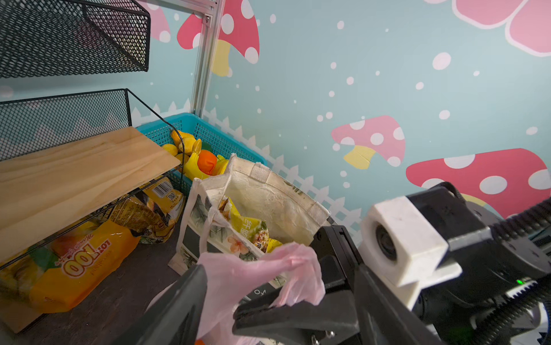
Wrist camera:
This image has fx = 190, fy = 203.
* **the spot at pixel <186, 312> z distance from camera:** 3.1 inches.
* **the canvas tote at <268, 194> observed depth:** 17.4 inches.
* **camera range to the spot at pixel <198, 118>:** 27.7 inches.
